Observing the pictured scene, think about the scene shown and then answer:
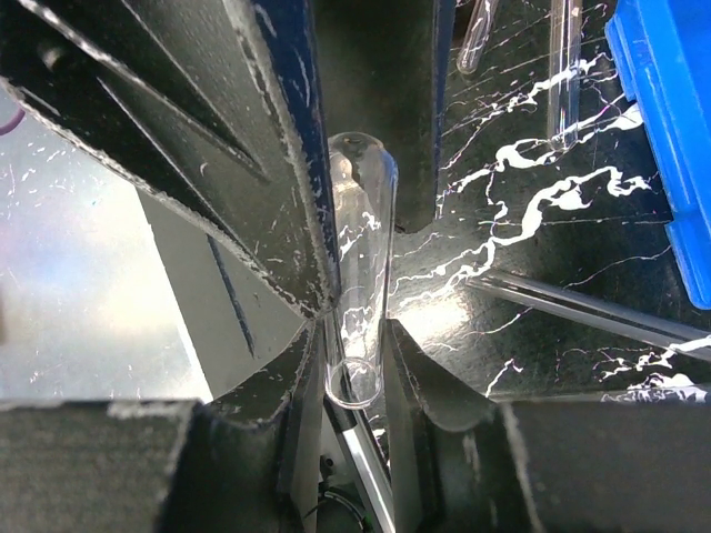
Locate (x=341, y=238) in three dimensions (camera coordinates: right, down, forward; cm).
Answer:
(-0.5, -0.8, 11.2)

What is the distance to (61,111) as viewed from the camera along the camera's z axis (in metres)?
0.084

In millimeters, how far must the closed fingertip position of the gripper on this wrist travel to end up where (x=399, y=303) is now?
184

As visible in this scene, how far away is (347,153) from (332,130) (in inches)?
0.91

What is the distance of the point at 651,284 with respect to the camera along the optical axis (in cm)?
27.1

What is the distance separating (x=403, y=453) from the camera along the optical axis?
0.074 m

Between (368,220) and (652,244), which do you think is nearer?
(368,220)

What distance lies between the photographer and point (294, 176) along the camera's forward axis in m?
0.076

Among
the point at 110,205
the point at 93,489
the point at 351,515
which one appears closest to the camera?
the point at 93,489

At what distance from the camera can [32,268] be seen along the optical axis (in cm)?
48.1

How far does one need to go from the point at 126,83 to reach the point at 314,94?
0.134ft

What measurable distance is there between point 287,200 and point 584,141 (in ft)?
0.883

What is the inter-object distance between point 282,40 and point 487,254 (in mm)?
265

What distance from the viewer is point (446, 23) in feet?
0.336

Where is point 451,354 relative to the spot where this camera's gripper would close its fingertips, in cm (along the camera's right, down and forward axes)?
(6.8, 4.1, 16.7)

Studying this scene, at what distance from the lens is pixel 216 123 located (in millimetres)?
78

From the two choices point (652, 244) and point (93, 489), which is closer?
point (93, 489)

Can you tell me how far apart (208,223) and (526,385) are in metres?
0.266

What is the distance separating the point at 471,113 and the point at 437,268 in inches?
4.45

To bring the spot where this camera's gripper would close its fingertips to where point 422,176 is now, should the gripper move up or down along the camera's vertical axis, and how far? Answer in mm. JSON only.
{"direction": "up", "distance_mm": 46}

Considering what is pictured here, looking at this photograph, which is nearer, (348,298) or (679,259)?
(348,298)

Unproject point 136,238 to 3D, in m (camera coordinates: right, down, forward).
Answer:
(-0.219, -0.032, 0.422)

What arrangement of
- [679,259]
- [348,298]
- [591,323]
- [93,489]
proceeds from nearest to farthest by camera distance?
[93,489]
[348,298]
[679,259]
[591,323]

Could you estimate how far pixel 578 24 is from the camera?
283mm

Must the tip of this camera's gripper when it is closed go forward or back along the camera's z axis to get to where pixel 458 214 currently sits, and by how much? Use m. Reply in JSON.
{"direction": "forward", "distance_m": 0.165}

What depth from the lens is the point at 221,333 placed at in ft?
1.267

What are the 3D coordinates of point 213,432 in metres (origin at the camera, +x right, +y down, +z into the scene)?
(-0.014, 0.015, 0.040)
